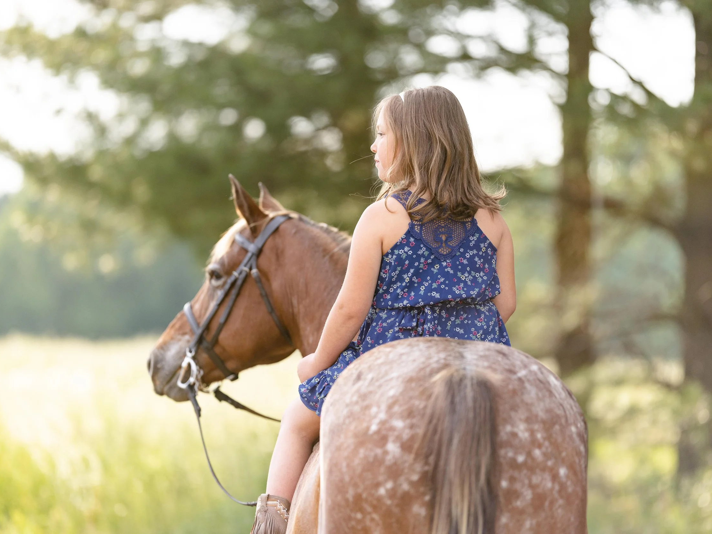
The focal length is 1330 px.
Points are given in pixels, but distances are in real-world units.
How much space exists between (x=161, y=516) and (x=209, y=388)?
4706 mm

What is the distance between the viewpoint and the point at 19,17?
13864 millimetres

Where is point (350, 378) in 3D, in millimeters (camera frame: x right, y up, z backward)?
(-12, -263, -3133)

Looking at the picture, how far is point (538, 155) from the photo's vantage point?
14.0m

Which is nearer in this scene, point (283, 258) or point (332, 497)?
point (332, 497)

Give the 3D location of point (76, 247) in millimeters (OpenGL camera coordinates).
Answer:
(-3606, 256, -17138)

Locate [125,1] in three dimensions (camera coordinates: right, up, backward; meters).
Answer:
(-2.38, 2.74, -13.69)

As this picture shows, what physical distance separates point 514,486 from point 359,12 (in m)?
10.4

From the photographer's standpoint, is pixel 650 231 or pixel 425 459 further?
pixel 650 231

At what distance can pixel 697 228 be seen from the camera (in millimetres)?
13839

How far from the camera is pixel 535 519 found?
2745mm

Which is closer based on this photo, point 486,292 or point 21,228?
point 486,292

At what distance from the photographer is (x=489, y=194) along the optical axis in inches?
154

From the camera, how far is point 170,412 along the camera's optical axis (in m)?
13.6

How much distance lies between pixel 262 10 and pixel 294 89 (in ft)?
3.47

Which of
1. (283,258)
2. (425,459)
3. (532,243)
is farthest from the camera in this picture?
(532,243)

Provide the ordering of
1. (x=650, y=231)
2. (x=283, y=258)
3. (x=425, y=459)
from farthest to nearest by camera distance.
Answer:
(x=650, y=231), (x=283, y=258), (x=425, y=459)

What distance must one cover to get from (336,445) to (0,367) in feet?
54.5

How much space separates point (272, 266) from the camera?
5.05 metres

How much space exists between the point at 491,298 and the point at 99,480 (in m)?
7.05

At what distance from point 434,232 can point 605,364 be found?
36.1 feet

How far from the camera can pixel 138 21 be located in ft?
44.9

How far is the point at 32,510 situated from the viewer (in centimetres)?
973
